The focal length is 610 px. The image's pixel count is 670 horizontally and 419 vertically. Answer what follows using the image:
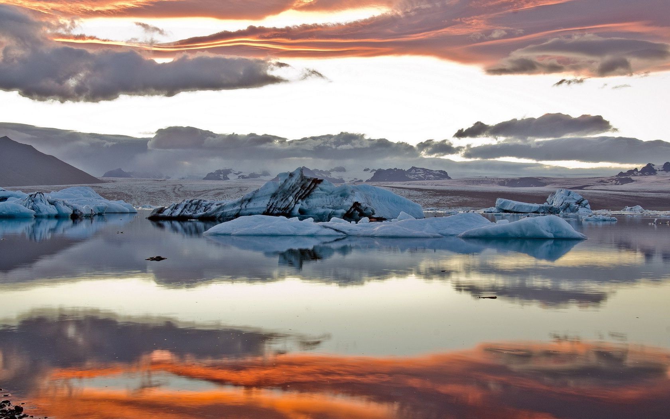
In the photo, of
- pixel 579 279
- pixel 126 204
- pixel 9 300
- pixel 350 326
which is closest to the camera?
pixel 350 326

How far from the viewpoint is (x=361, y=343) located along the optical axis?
6.62 metres

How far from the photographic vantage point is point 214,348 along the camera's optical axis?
6301mm

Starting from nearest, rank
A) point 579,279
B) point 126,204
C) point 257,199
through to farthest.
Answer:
point 579,279
point 257,199
point 126,204

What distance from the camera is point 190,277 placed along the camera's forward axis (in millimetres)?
11820

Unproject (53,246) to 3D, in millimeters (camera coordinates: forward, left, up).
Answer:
(18516, 8565, -1133)

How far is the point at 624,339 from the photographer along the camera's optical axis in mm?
6949

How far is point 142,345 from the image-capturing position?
21.1ft

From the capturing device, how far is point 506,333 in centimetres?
715

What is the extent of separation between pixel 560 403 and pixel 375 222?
2058cm

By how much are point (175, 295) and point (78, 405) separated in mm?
5078

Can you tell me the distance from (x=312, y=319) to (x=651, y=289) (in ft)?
21.6

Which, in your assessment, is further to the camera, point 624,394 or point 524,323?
point 524,323

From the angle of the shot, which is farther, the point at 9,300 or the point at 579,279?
the point at 579,279

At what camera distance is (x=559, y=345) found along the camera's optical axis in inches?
259

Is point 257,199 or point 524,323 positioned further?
point 257,199

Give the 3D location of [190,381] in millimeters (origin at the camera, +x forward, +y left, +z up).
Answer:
(5238, 1247, -1480)

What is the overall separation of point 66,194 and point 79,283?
40.8 m

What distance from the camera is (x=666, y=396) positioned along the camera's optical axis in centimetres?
500

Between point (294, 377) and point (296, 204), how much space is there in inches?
1089

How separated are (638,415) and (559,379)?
2.77 ft

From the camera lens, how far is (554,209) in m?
51.3

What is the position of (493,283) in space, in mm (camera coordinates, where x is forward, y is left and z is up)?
(11305, -2950, -1366)
